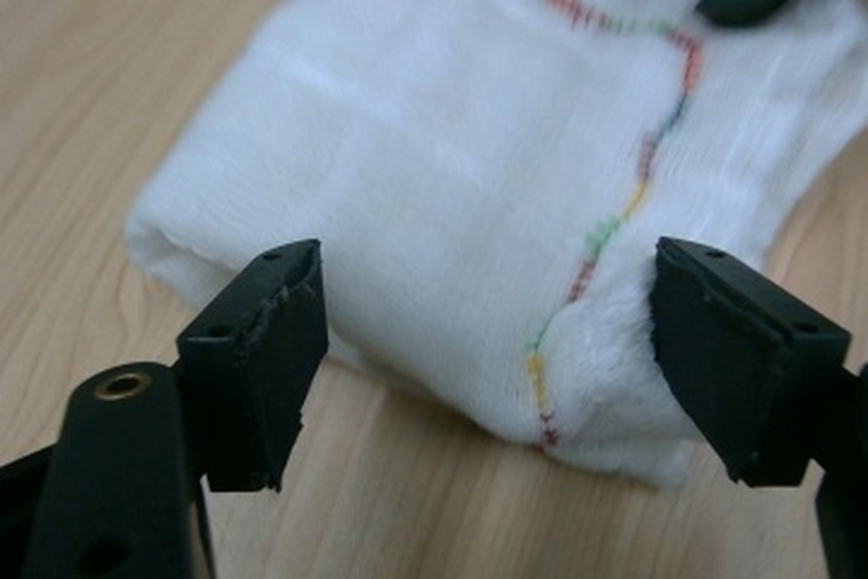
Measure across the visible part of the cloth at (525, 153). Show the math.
Actual span ≈ 12.2 cm
Edges: (256, 37), (763, 256)
Apparent span = √((763 − 256)² + (256 − 37)²) = 552 px
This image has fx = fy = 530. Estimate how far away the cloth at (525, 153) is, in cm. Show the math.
Distance from the camera = focal length × actual span ÷ apparent span = 530 × 12.2 ÷ 552 = 11.7 cm
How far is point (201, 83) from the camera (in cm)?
16.4
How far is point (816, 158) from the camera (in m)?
0.119
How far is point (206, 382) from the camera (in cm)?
6.9
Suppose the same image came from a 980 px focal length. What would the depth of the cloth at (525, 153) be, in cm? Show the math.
Distance from the camera = focal length × actual span ÷ apparent span = 980 × 12.2 ÷ 552 = 21.7 cm
